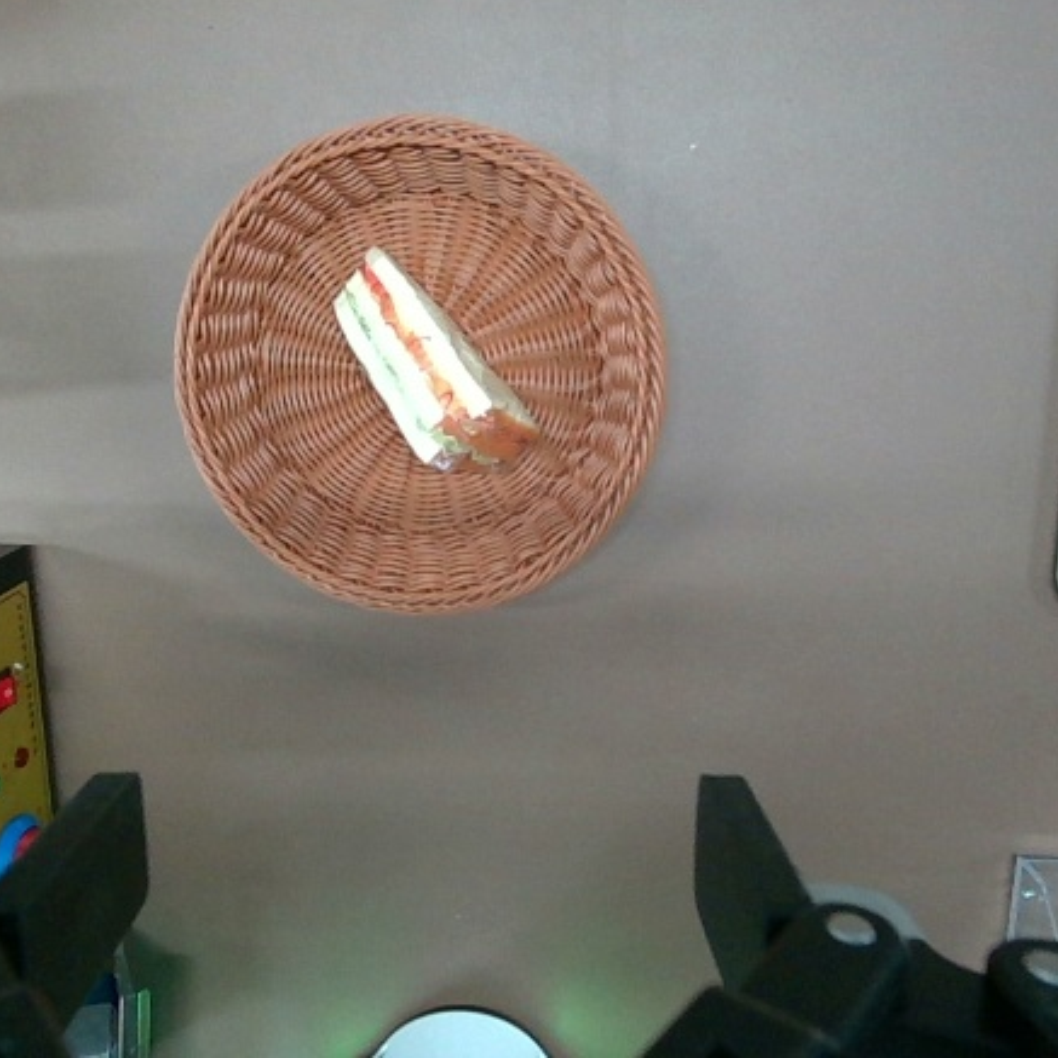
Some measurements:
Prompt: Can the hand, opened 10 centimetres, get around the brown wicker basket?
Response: nope

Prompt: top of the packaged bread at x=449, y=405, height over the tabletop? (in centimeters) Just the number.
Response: 13

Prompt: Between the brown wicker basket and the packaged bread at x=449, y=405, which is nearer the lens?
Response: packaged bread

